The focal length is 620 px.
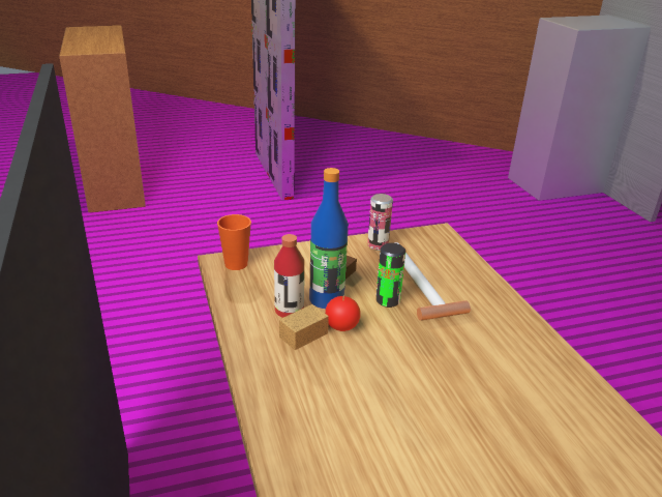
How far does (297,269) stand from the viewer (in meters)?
1.222

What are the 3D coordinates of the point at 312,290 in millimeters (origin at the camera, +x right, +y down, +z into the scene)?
(-39, 89, 1305)

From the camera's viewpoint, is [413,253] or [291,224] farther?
[291,224]

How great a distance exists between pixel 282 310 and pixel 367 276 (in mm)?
248

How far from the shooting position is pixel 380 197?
1.481 m

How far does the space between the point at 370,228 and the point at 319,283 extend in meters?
0.281

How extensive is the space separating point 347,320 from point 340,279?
10.9 cm

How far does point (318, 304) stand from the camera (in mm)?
1311

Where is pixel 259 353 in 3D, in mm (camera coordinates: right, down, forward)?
(-138, 202, 1178)

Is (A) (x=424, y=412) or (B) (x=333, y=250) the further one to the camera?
(B) (x=333, y=250)

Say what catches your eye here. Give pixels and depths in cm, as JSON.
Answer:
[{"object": "cup", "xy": [235, 240], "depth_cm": 137.7}, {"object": "bottle", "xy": [289, 278], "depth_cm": 122.5}, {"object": "box", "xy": [303, 326], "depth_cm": 118.3}]

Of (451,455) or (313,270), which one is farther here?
(313,270)

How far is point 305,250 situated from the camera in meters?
1.517

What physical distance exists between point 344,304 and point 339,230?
0.484 feet

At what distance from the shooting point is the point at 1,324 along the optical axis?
53.5cm

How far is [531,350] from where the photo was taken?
121.9cm

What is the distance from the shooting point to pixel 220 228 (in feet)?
4.490

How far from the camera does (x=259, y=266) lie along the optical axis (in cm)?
144.4
